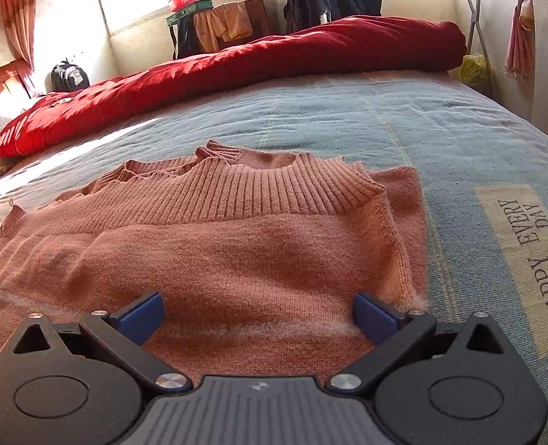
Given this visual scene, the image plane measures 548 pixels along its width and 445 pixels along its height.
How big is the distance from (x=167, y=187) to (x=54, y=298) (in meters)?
0.134

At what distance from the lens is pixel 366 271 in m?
0.157

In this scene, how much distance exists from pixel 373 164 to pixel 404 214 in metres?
0.102

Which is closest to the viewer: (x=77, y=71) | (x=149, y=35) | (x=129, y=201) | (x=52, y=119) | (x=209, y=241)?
(x=209, y=241)

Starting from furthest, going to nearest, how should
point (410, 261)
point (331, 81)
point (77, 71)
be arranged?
point (77, 71) → point (331, 81) → point (410, 261)

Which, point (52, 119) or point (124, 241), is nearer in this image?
point (124, 241)

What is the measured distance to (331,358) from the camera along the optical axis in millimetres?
122

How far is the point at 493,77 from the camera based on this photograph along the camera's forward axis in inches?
56.86

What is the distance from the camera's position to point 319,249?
0.166 metres

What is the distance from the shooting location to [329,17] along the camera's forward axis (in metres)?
1.198

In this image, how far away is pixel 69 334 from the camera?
2.78 inches

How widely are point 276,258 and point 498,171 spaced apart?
0.800 feet

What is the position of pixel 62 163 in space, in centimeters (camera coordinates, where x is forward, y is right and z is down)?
(56.1, -49.7, -14.4)

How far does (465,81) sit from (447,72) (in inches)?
58.24

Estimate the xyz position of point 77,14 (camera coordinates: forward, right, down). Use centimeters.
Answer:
(156.1, -158.4, -173.4)

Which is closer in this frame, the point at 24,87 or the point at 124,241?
the point at 124,241

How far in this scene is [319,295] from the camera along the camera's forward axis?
0.150m

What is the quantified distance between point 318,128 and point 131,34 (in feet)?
8.719

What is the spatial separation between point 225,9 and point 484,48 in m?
1.790

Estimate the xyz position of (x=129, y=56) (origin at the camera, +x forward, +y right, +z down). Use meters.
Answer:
(2.170, -1.308, -1.539)

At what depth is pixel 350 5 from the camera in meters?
1.441

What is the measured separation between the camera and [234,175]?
0.236 metres

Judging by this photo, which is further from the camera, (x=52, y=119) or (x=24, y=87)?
(x=24, y=87)
